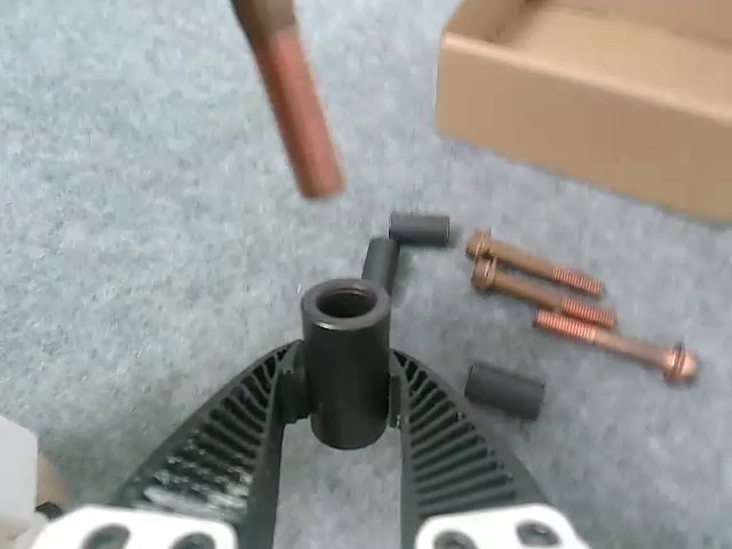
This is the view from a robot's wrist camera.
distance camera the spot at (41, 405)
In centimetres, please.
25.5 cm
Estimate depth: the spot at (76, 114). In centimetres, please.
37.9 cm
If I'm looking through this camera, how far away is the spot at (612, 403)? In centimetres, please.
24.6 cm
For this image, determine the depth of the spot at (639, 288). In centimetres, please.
28.0 cm
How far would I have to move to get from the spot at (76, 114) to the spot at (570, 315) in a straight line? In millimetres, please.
366 mm
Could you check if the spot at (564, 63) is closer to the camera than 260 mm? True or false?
false
